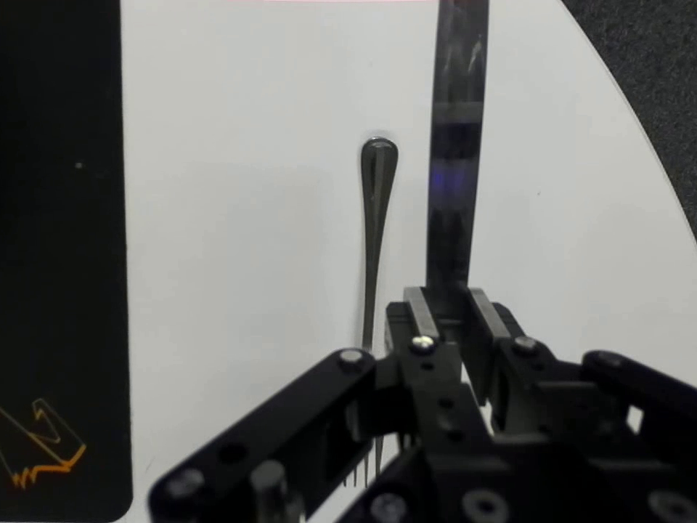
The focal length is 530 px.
The point at (459,340) — depth?
1) 28.2 cm
2) 15.8 cm

2) 15.8 cm

From where this photo was taken, how far away is the knife at (456,160)?
1) 7.7 cm
2) 16.3 cm
3) 34.5 cm
4) 73.1 cm

2) 16.3 cm

depth of the fork at (378,203)
1) 7.8 cm
2) 27.4 cm
3) 4.2 cm
4) 14.6 cm

2) 27.4 cm

The point at (600,166) or the point at (444,296): which one is farther away from the camera?
1) the point at (444,296)
2) the point at (600,166)

2) the point at (600,166)

10 cm — is the point at (85,149) closer than that to the camera?
1) Yes
2) No

2) No

